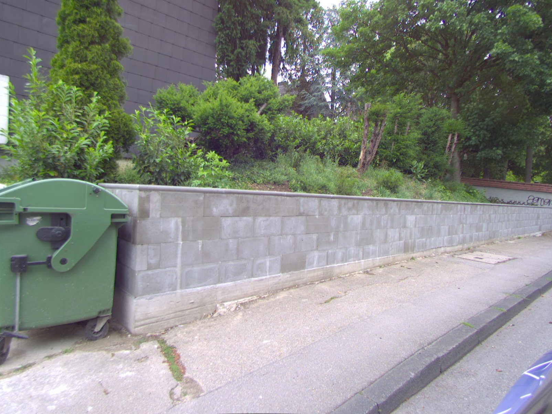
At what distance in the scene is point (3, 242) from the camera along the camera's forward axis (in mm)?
2567

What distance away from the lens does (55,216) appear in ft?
8.98

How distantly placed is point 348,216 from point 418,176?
29.1ft

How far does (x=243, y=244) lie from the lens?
415 centimetres

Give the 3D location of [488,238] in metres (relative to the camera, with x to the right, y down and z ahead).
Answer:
(6.30, 0.90, 10.53)

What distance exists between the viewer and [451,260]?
24.0 ft

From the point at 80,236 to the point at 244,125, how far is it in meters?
4.11

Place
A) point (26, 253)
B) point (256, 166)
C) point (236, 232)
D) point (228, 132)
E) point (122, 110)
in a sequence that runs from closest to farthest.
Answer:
1. point (26, 253)
2. point (236, 232)
3. point (122, 110)
4. point (228, 132)
5. point (256, 166)

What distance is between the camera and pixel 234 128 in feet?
20.5

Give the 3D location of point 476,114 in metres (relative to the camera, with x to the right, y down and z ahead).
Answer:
(9.81, -4.37, 17.20)

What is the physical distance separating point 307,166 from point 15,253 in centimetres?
675

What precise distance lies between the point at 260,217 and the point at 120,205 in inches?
65.6

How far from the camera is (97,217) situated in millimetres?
2872

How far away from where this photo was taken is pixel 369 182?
9.91 metres

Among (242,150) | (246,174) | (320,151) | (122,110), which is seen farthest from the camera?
(320,151)

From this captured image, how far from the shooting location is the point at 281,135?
371 inches

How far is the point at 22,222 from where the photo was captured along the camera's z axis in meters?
2.62

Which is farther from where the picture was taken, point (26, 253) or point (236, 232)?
point (236, 232)

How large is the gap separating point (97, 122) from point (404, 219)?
5710 millimetres

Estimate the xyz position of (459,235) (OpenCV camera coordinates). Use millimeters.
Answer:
(4669, 693, 8973)

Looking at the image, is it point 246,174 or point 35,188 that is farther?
point 246,174

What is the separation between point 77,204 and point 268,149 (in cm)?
766

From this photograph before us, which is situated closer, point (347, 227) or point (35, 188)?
point (35, 188)
